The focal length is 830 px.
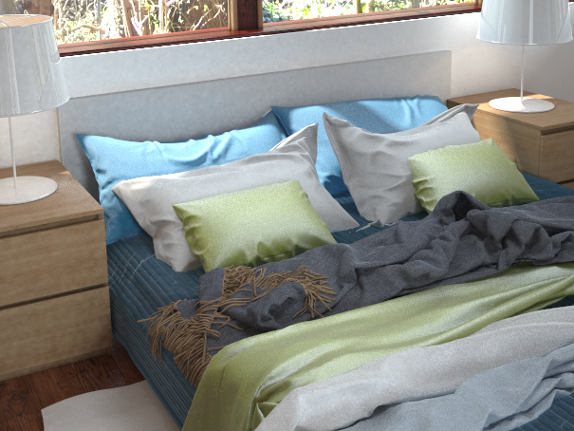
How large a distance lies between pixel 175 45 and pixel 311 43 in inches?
24.9

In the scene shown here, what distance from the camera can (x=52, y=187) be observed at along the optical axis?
2.80 metres

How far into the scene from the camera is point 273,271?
255 centimetres

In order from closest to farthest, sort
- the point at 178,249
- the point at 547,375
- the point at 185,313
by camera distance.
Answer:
the point at 547,375, the point at 185,313, the point at 178,249

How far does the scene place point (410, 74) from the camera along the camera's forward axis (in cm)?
381

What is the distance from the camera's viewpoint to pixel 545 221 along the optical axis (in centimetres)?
264

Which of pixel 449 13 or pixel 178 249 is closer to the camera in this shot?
pixel 178 249

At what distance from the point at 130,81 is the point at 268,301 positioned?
129cm

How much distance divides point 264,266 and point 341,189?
2.89ft

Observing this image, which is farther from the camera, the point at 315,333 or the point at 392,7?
the point at 392,7

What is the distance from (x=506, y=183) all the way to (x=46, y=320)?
170cm

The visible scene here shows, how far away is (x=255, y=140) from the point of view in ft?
10.7

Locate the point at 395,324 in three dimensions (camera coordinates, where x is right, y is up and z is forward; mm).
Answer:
(272, -270, 2221)

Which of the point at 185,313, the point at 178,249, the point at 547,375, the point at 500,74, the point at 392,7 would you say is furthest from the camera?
the point at 500,74

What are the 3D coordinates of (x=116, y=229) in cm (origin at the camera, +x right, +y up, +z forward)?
(-60, -5, 293)

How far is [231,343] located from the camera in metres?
2.29

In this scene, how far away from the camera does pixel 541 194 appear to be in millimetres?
3357

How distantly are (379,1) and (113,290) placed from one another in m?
1.91

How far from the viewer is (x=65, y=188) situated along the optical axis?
282 centimetres

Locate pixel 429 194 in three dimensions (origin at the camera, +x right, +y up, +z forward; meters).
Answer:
(0.51, 0.08, 3.07)

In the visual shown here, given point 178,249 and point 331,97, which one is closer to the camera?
point 178,249

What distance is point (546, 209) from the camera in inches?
111

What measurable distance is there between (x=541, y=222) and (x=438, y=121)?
0.95m
